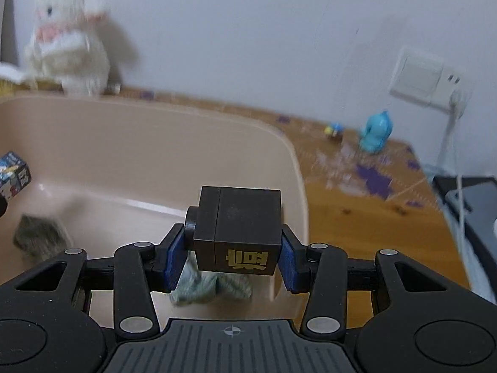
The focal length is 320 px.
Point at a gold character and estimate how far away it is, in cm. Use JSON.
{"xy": [247, 260], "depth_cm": 12.2}
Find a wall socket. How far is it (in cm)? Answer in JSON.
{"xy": [429, 77], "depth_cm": 46.6}
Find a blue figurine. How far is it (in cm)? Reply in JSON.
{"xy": [376, 133], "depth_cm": 46.5}
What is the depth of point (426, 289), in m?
0.072
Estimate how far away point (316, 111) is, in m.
0.543
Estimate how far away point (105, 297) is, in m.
0.228
